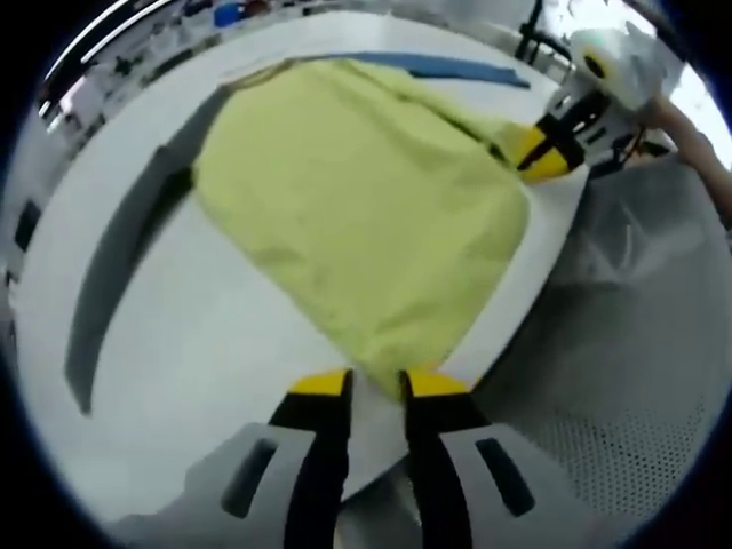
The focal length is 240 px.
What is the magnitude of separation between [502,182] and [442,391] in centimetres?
15.2

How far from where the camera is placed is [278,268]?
140mm

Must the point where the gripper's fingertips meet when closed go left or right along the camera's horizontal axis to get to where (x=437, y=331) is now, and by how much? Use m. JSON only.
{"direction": "right", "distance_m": 0.038}

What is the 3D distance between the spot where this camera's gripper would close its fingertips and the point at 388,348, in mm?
13

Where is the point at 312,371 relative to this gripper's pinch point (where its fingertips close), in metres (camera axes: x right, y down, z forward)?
(-0.031, 0.005, -0.004)

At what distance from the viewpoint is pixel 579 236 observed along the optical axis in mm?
172

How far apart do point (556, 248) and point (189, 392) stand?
0.293 metres

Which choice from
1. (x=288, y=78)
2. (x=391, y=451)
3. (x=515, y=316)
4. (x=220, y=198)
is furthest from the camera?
(x=288, y=78)

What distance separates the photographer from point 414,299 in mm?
138

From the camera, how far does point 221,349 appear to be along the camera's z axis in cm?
12.1

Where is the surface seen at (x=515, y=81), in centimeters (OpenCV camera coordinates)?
(27.5, -36.5, 30.8)

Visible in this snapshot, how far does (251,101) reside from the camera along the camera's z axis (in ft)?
0.726

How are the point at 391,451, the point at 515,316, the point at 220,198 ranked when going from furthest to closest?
the point at 220,198, the point at 515,316, the point at 391,451

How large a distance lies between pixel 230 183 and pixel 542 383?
27.8 cm

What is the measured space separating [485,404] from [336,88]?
0.336 metres

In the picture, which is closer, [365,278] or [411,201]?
[365,278]

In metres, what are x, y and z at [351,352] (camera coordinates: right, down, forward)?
(-0.012, 0.045, 0.124)

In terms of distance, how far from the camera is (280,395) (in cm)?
11.5

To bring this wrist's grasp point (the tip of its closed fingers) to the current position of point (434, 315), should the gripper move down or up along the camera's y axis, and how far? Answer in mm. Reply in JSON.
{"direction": "up", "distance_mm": 24}

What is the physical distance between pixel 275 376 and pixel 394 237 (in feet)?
0.362

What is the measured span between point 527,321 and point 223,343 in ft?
0.648

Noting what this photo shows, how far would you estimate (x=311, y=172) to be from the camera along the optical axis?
17.1cm

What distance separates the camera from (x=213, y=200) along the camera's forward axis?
0.158 meters

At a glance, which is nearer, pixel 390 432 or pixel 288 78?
pixel 390 432

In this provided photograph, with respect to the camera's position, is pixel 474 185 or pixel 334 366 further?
pixel 474 185

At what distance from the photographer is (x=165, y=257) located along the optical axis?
14.1 centimetres

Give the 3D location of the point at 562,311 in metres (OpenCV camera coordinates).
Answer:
(0.143, 0.033, 0.143)
